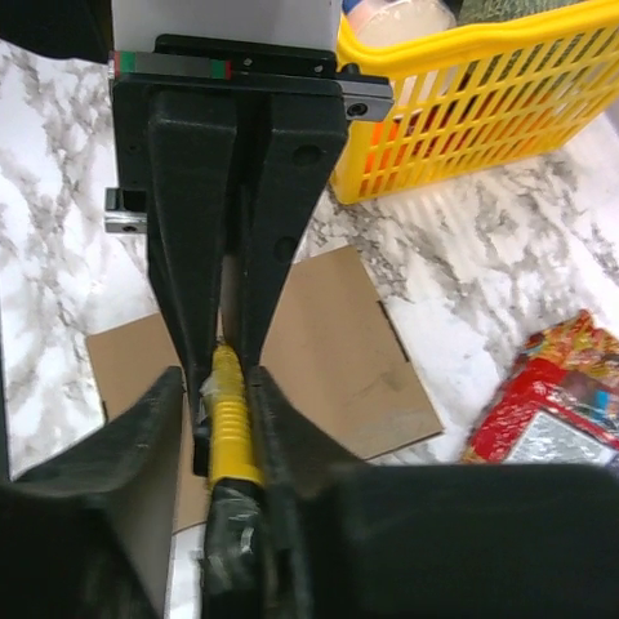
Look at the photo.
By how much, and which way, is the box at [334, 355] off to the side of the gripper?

Right 91 mm

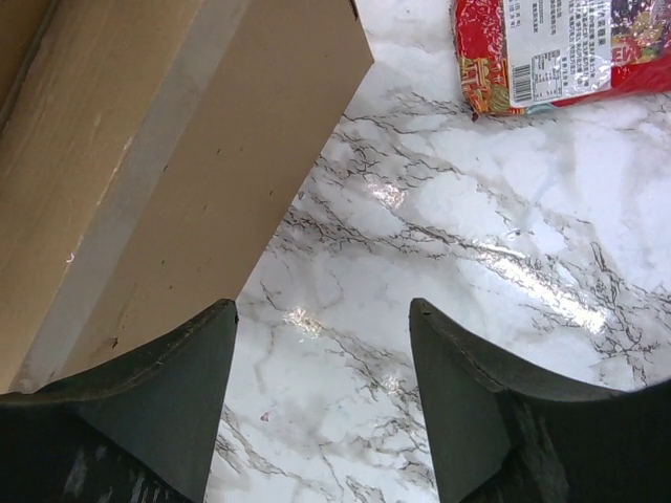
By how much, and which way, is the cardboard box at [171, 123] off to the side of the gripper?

Left 62 mm

